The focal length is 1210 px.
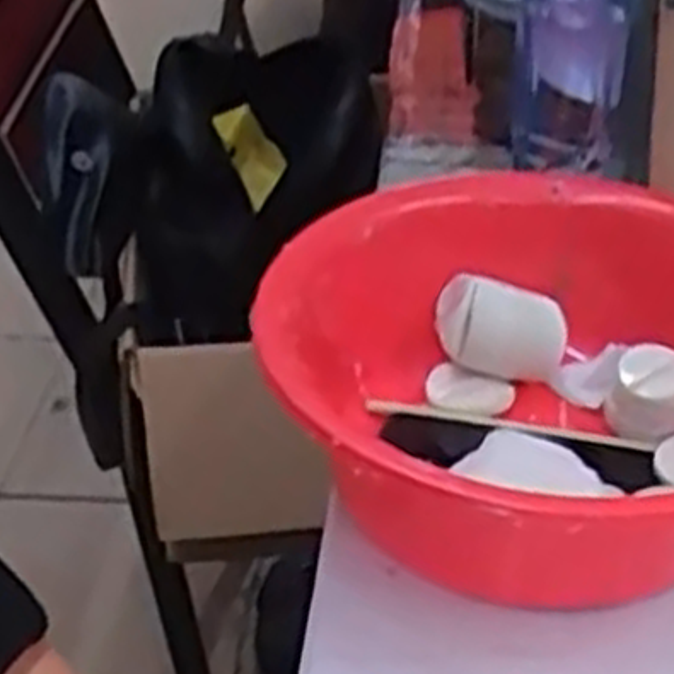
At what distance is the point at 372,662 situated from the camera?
1.794ft

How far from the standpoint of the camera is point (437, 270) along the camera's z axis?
75.8 cm

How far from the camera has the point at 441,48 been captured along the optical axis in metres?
1.219

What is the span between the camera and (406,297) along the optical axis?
740 mm

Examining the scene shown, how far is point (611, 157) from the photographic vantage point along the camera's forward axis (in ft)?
2.577

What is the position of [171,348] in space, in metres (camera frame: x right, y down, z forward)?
(-0.130, 0.012, 1.006)

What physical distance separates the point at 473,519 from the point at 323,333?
6.98 inches

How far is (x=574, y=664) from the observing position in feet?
1.744

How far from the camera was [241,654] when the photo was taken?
1665mm

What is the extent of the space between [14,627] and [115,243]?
79.7 centimetres

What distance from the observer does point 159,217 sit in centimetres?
114.2

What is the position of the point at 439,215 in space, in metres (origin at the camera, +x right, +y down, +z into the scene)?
(0.063, -0.073, 0.758)

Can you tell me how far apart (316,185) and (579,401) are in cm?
44.9

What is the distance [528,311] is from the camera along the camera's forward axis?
0.695 metres

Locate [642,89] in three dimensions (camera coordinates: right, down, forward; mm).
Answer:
(187, -150, 752)
